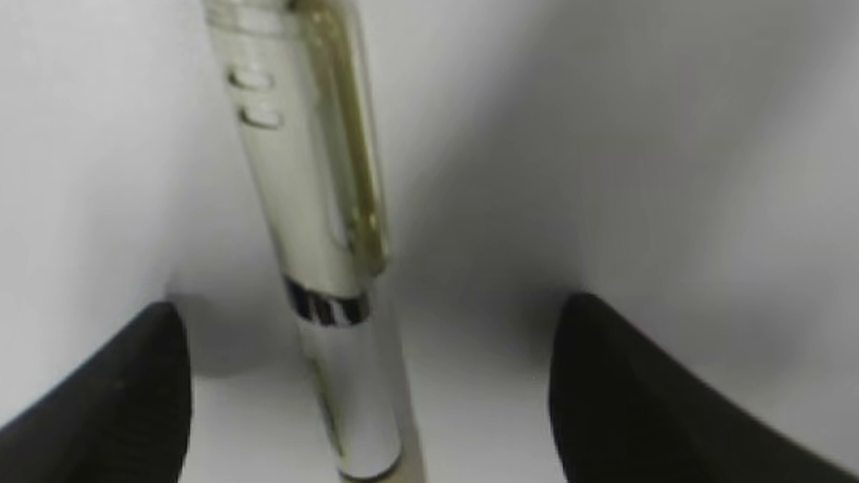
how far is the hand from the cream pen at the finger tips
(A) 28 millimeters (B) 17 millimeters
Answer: (A) 28 millimeters
